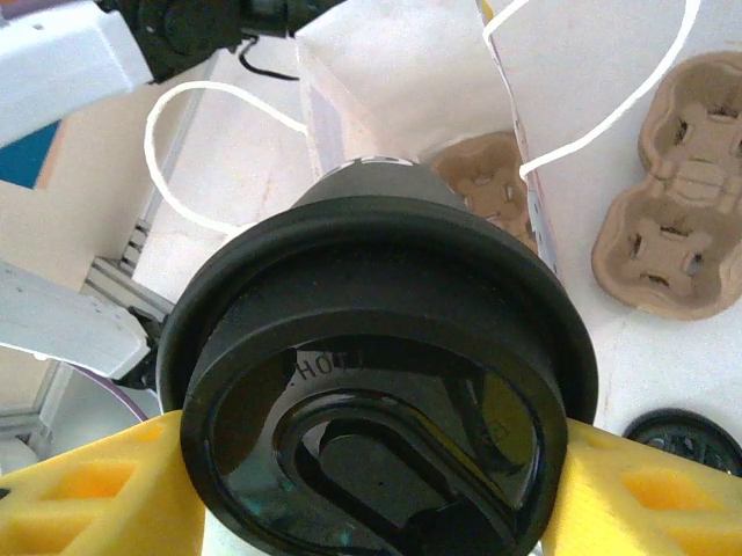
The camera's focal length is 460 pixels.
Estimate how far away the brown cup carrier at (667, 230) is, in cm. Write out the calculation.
Actual span ≈ 20.1 cm
Opposite edges: (667, 77), (667, 316)
Span in the image = 316 - 77 = 239 px
Distance from the camera = focal length * actual span / span in the image = 460 * 20.1 / 239 = 38.7 cm
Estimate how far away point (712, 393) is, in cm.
38.0
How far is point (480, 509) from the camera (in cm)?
8.3
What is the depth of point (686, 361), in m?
0.391
